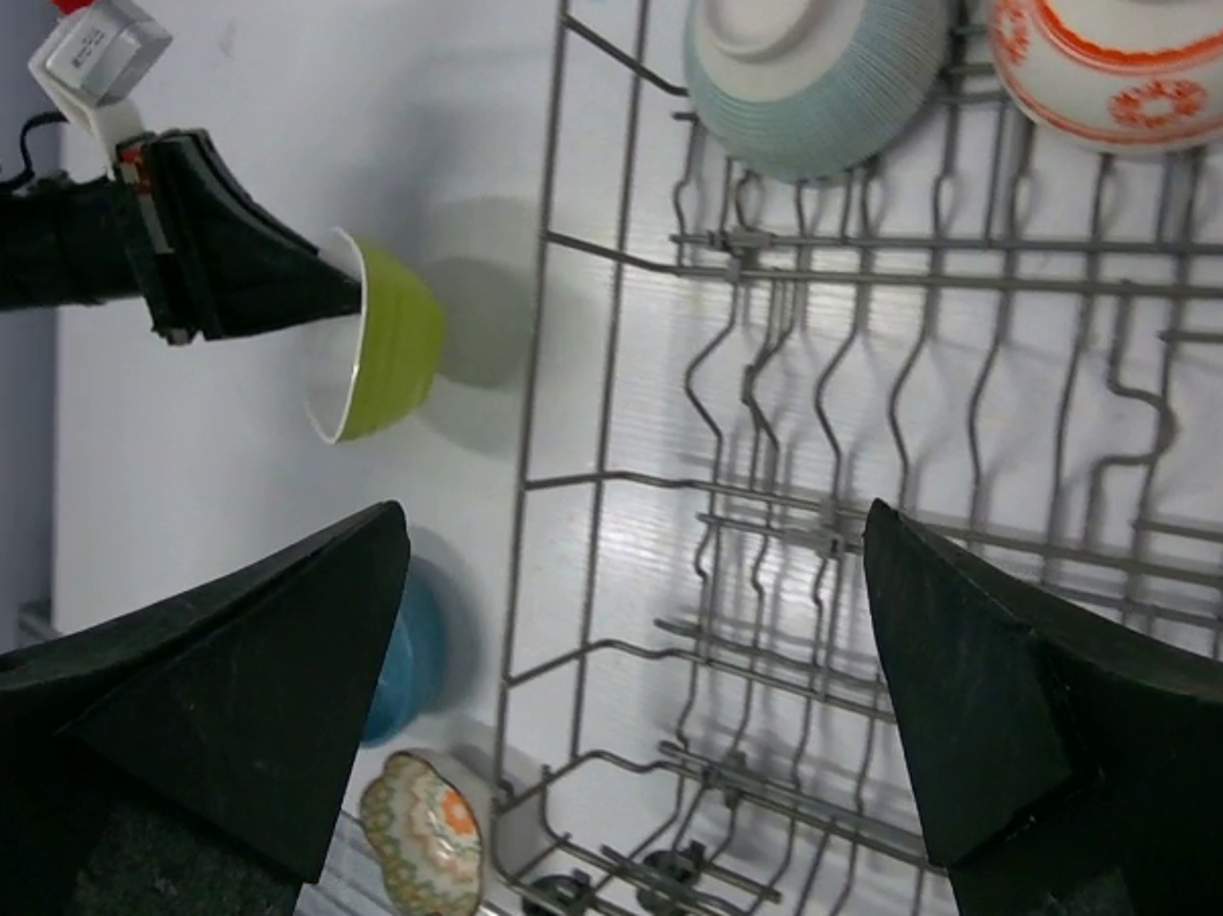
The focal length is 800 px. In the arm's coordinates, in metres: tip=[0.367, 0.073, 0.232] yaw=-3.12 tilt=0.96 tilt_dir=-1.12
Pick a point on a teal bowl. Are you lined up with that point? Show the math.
Teal bowl: pixel (817, 33)
Going straight down, the gripper lands at: (919, 455)
Error right in the image ~ -0.022 m
Error up in the image ~ 0.157 m
Image right, in the arm's axes = (cos(yaw), sin(yaw)) = (cos(-3.12), sin(-3.12)) = (-1.000, -0.022)
Image up, in the arm's axes = (-sin(yaw), cos(yaw)) = (0.022, -1.000)
Move = error right * image right + error up * image up = -0.022 * (-1.000, -0.022) + 0.157 * (0.022, -1.000) = (0.025, -0.157) m
New position = tip + move = (0.367, 0.073) + (0.025, -0.157) = (0.392, -0.084) m
Length of the move = sqrt(0.025**2 + (-0.157)**2) = 0.159 m
Lined up (within 0.02 m)? 0.159 >= 0.02, so no
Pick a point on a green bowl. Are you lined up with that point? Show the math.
Green bowl: pixel (370, 338)
Going straight down, the gripper lands at: (919, 455)
Error right in the image ~ -0.228 m
Error up in the image ~ 0.052 m
Image right, in the arm's axes = (cos(yaw), sin(yaw)) = (cos(-3.12), sin(-3.12)) = (-1.000, -0.022)
Image up, in the arm's axes = (-sin(yaw), cos(yaw)) = (0.022, -1.000)
Move = error right * image right + error up * image up = -0.228 * (-1.000, -0.022) + 0.052 * (0.022, -1.000) = (0.229, -0.047) m
New position = tip + move = (0.367, 0.073) + (0.229, -0.047) = (0.596, 0.026) m
Length of the move = sqrt(0.229**2 + (-0.047)**2) = 0.234 m
Lined up (within 0.02 m)? 0.234 >= 0.02, so no
